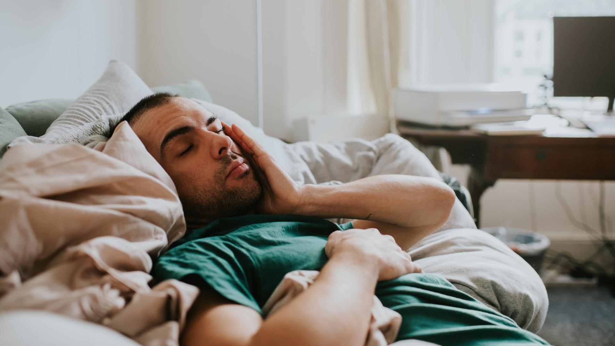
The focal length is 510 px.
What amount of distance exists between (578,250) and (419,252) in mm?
2015

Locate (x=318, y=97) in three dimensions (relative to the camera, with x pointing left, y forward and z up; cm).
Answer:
(-6, 255, 38)

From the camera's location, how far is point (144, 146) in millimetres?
991

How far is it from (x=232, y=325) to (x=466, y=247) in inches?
29.4

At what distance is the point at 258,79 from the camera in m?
2.32

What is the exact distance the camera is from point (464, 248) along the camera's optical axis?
3.97 feet

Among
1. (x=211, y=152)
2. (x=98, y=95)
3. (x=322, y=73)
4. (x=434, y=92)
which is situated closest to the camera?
(x=211, y=152)

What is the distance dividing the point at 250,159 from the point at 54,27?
2.68 ft

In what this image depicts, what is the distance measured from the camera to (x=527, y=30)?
115 inches

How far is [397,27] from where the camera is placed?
2516 mm

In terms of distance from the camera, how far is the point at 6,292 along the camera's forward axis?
0.57m

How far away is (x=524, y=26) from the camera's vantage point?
2930 millimetres

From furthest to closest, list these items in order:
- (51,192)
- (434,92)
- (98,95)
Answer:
(434,92)
(98,95)
(51,192)

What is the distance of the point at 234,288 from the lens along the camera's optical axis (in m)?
0.71

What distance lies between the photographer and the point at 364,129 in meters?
2.51

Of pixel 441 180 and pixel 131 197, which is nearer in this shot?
pixel 131 197

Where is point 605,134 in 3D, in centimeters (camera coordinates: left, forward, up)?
(-115, 197, 15)

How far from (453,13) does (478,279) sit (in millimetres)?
2100

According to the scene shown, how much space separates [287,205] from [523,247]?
159 centimetres

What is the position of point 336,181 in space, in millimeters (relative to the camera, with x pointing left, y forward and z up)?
(-79, 1377, -23)

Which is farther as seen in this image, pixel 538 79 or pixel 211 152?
pixel 538 79

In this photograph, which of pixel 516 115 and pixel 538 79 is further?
pixel 538 79

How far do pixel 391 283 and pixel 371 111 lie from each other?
1.81 meters
